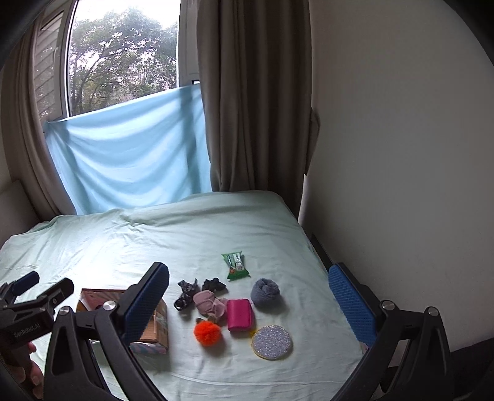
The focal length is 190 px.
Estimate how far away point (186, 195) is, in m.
1.160
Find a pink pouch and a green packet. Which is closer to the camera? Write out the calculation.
Pink pouch: at (239, 309), depth ≈ 46.9 cm
Green packet: at (234, 259), depth ≈ 61.4 cm
Comparison: 46.9 < 61.4
Closer: pink pouch
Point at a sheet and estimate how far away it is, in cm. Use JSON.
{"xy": [108, 250], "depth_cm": 65.4}
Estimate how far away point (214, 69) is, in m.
0.616
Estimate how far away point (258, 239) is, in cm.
72.9
